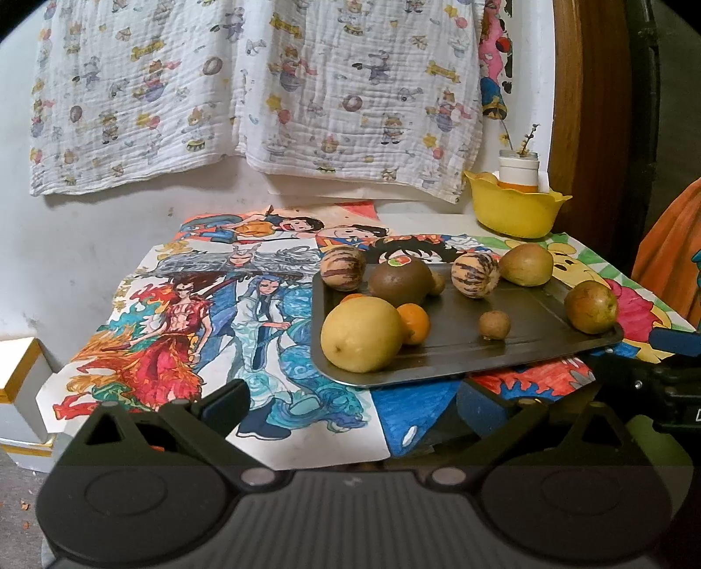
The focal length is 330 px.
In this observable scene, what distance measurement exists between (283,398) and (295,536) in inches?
7.07

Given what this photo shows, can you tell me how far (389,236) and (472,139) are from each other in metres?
0.290

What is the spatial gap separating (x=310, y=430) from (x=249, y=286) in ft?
0.648

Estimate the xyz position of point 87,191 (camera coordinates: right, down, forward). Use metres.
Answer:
(-0.539, -0.227, 0.461)

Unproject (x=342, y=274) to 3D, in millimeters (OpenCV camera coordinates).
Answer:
(-11, -29, 327)

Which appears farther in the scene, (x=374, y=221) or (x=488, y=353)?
(x=374, y=221)

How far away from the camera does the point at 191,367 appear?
236mm

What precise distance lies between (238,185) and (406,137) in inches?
13.10

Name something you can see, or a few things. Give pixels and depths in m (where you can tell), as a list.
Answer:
- metal tray (525,345)
- printed cloth (246,88): 0.428 m
- sticker (399,261): 0.304 m
- large yellow pear (361,333): 0.207 m
- yellow bowl (515,205): 0.498 m

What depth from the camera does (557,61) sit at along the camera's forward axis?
0.455 m

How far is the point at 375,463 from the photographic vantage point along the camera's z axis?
170mm

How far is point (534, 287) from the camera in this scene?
365 mm

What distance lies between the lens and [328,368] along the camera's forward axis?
0.219 metres

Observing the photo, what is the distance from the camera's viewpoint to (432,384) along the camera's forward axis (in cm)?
22.4

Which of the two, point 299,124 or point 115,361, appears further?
point 299,124

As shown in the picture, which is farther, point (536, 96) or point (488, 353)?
point (536, 96)

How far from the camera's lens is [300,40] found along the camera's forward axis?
1.372 feet

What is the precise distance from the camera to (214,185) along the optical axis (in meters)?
0.549
